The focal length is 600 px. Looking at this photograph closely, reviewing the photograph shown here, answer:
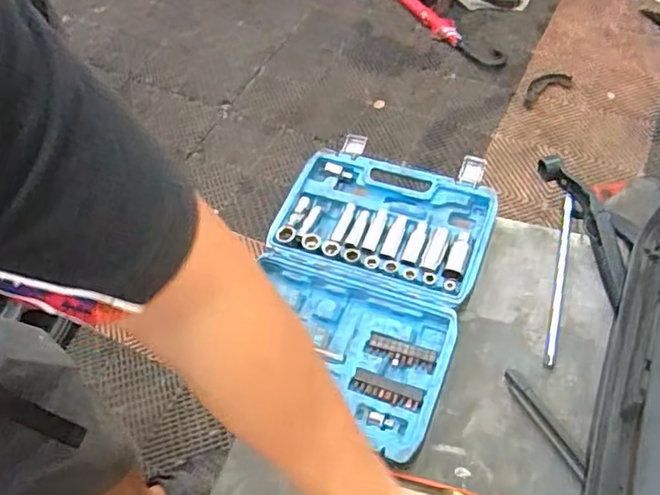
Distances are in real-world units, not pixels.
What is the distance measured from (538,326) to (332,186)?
33.4cm

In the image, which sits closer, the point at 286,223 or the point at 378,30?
the point at 286,223

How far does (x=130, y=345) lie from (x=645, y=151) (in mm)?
1521

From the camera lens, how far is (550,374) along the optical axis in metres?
0.686

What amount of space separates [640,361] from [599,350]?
87 millimetres

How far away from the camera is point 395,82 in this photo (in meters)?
1.863

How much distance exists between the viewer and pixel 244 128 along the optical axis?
1812mm

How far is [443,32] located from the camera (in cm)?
208.9

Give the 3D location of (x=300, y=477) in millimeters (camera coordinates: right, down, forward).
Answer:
(-21, 165, 429)

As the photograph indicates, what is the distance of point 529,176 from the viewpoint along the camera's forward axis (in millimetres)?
1694

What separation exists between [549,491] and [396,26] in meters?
1.866

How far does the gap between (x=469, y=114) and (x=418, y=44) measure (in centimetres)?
42.4

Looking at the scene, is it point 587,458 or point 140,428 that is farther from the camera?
point 140,428

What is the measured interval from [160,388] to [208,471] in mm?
279

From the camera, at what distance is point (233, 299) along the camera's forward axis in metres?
0.345

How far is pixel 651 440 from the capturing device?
576 mm

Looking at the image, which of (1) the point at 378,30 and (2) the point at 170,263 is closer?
(2) the point at 170,263

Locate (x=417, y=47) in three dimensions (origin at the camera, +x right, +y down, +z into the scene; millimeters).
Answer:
(306, -700, 2090)

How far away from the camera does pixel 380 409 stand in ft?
2.165

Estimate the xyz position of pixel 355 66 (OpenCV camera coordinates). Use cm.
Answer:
(8.3, -59.0, 195.2)

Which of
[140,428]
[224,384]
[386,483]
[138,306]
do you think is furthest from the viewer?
[140,428]

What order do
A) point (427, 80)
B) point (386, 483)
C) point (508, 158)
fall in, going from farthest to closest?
point (427, 80) → point (508, 158) → point (386, 483)

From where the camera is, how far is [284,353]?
0.370m
